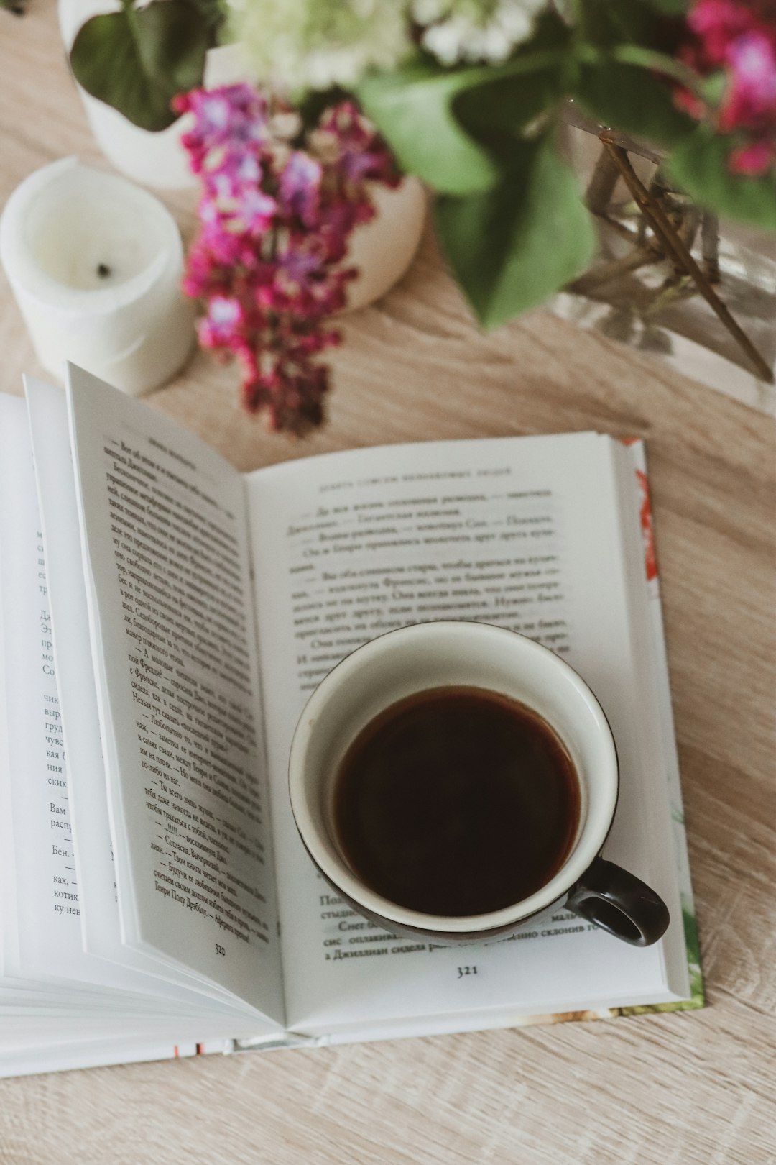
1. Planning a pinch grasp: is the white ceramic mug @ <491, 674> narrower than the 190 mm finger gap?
yes
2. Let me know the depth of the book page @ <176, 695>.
The book page @ <176, 695> sits about 563 mm away.
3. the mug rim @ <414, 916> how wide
I'd estimate 93 mm.
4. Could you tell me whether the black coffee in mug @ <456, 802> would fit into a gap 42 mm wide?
no
